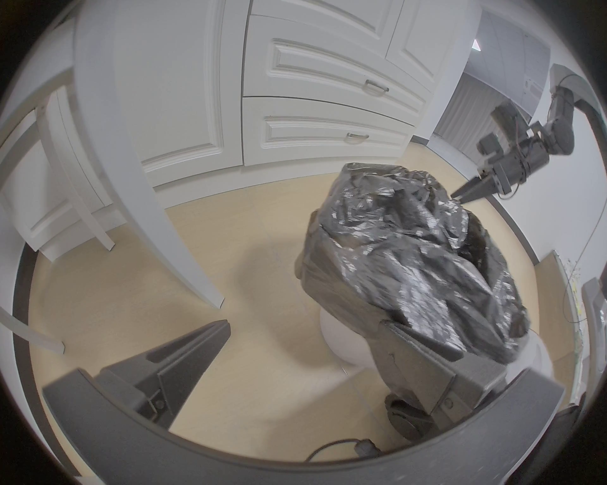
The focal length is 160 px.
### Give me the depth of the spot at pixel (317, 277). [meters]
0.119

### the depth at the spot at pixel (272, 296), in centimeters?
31.3

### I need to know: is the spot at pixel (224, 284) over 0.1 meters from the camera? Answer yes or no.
Yes.

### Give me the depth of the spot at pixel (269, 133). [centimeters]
37.3

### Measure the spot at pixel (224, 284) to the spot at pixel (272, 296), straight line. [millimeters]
102

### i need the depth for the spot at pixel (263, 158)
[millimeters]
424

